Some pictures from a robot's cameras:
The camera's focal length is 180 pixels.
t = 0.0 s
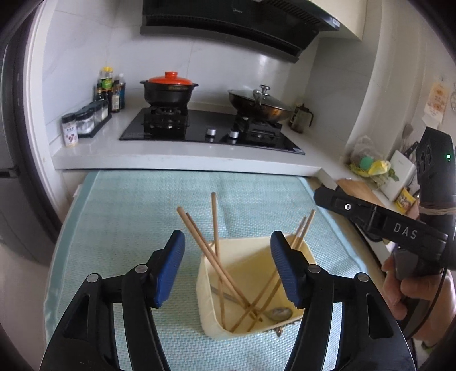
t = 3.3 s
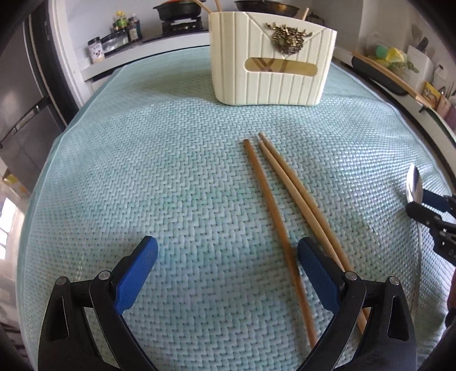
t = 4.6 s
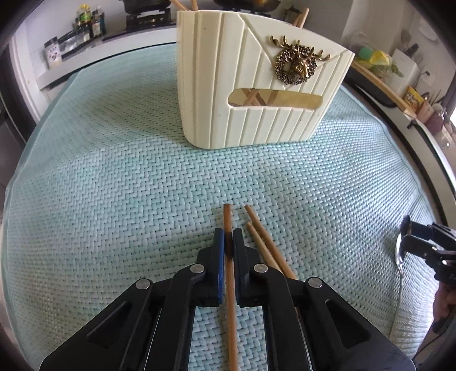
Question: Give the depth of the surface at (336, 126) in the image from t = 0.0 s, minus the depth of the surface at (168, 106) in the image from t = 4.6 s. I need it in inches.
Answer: 23.0 inches

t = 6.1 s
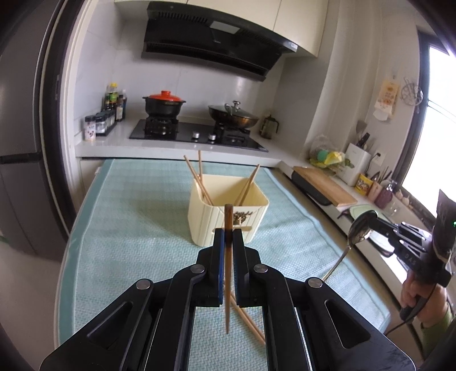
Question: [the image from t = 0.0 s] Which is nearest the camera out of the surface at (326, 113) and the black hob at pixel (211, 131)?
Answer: the black hob at pixel (211, 131)

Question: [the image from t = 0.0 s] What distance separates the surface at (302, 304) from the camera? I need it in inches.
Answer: approx. 2.5 inches

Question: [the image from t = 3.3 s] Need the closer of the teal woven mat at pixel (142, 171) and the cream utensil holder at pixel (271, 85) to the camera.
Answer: the teal woven mat

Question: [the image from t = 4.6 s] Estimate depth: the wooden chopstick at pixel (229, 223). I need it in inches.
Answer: approx. 5.2 inches

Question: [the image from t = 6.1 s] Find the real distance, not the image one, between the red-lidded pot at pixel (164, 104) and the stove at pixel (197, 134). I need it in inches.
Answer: approx. 9.5 inches

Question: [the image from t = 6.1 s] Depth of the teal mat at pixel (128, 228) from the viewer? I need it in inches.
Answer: approx. 14.8 inches

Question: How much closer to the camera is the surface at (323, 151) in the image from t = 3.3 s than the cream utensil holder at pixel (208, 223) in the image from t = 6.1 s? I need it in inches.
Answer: 7.7 inches

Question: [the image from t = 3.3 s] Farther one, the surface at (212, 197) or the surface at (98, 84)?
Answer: the surface at (98, 84)

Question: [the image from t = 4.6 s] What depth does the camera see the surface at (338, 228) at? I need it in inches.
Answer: approx. 5.6 inches

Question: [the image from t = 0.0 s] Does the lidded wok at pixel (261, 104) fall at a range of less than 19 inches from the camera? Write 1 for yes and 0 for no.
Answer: 0

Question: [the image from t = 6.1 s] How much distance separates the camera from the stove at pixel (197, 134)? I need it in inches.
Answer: approx. 33.3 inches

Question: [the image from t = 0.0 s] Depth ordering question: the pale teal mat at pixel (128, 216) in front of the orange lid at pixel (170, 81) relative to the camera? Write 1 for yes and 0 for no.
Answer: 1

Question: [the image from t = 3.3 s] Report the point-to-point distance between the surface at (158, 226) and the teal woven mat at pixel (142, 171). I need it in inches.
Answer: approx. 2.5 inches

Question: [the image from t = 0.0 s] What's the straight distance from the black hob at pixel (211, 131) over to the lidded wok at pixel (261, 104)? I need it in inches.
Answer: approx. 8.9 inches

